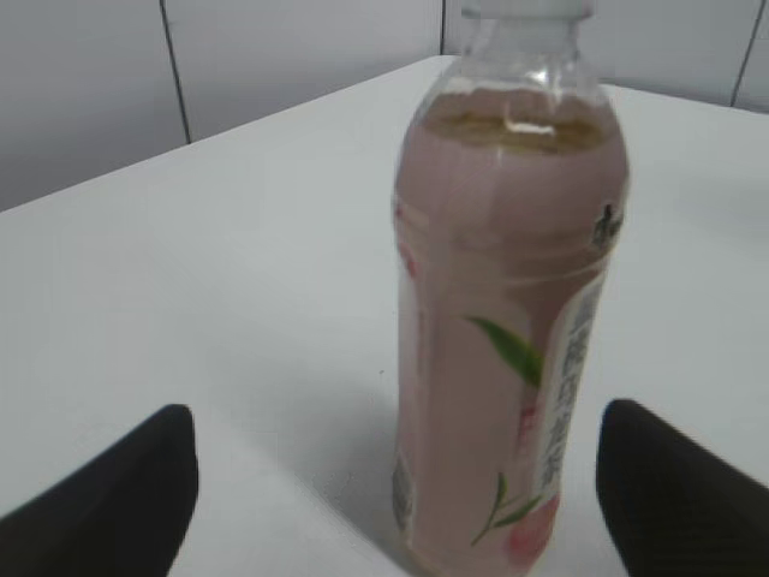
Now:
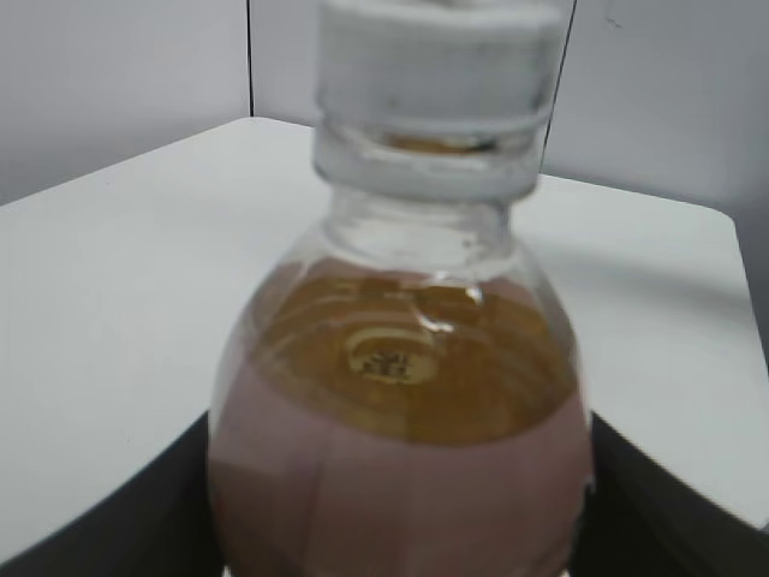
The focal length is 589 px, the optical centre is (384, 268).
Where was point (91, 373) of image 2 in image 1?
[303, 240]
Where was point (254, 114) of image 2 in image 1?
[443, 53]
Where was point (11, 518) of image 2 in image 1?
[250, 316]
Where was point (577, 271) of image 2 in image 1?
[743, 199]
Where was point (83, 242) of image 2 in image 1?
[300, 153]
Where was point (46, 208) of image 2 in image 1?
[275, 128]
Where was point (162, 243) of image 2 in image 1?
[358, 157]
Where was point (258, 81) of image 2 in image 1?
[451, 23]
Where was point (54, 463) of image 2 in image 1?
[278, 290]
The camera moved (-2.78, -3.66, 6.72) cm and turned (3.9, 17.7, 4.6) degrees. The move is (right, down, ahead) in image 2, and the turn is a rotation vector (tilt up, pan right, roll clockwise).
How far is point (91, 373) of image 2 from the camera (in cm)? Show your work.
In image 1: (303, 240)
Lens distortion: small
Corrected for the turn = (303, 240) rotated by (-3.9, -17.7, -4.6) degrees = (102, 295)
Disparity in y = 295 − 373 = -78 px
Pixels from centre = 295 − 268 = 27 px
Depth = (focal length × move down − pixels from centre × move ahead) / disparity = (589 × (-3.66) − 27 × 6.72) / (-78) = (-2155.74 − 181.44) / (-78) = -2337.18 / (-78) = 30.0 cm
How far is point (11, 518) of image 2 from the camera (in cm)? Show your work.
In image 1: (250, 316)
Lens distortion: small
Corrected for the turn = (250, 316) rotated by (-3.9, -17.7, -4.6) degrees = (42, 386)
Disparity in y = 386 − 518 = -132 px
Pixels from centre = 386 − 268 = 118 px
Depth = (focal length × move down − pixels from centre × move ahead) / disparity = (589 × (-3.66) − 118 × 6.72) / (-132) = (-2155.74 − 792.96) / (-132) = -2948.7 / (-132) = 22.3 cm
